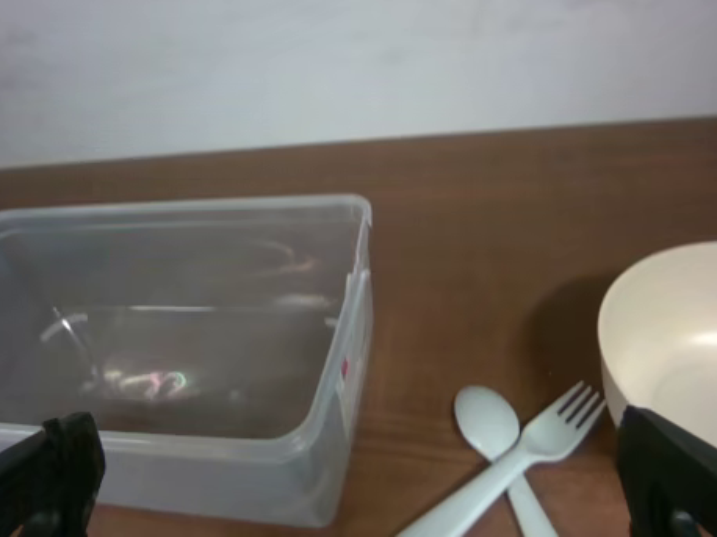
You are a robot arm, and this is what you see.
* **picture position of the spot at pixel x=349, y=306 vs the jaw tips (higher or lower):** higher
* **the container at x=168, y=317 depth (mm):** 423
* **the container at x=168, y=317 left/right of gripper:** left
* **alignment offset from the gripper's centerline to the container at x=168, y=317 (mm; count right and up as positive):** [-150, -153]
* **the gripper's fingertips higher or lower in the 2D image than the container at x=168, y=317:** lower
